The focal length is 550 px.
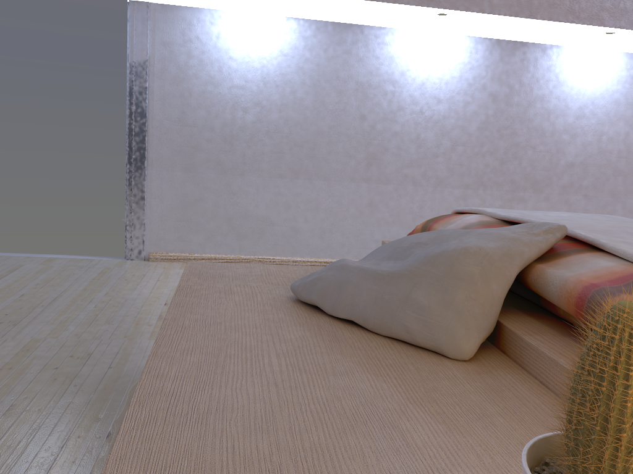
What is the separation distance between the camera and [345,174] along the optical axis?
2998 millimetres

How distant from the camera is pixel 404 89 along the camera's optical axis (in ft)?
9.73

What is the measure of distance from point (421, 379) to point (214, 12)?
7.93 feet

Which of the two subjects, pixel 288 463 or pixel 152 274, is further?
pixel 152 274

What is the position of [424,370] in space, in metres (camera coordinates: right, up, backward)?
(0.18, -0.23, -0.93)

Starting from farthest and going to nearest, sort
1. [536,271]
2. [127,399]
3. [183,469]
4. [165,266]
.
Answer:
[165,266]
[127,399]
[536,271]
[183,469]

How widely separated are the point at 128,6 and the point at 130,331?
5.67 ft

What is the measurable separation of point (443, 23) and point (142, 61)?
1585mm

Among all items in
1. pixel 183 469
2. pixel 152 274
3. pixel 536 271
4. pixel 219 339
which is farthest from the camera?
pixel 152 274

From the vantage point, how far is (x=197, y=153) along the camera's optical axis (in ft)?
9.41

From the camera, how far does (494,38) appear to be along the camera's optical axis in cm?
299

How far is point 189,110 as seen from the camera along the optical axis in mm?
2825

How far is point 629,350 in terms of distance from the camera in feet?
1.17

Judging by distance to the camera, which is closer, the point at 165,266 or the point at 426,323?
the point at 426,323

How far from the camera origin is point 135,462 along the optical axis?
608mm

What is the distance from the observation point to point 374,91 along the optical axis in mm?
2943

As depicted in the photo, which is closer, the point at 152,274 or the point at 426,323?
the point at 426,323

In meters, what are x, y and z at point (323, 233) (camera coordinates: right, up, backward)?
(0.04, 0.02, -3.04)

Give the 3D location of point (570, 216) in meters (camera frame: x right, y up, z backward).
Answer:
(0.72, 0.06, -1.56)

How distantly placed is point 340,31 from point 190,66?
2.62 feet

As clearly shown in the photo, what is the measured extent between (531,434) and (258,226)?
235 cm

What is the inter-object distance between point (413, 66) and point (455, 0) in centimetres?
39

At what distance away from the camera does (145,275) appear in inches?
103
